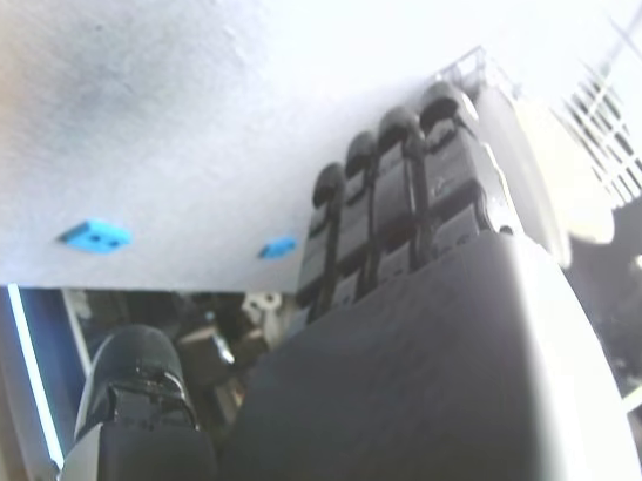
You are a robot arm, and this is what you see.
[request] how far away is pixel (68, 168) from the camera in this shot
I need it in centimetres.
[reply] Approx. 23.1 cm.
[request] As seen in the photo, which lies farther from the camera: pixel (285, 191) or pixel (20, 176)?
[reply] Pixel (285, 191).
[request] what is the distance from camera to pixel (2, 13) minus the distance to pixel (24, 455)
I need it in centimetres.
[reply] Approx. -28.9 cm.
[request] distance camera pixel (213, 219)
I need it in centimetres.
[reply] Approx. 36.8 cm.
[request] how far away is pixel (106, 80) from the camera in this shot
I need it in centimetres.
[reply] Approx. 19.1 cm.
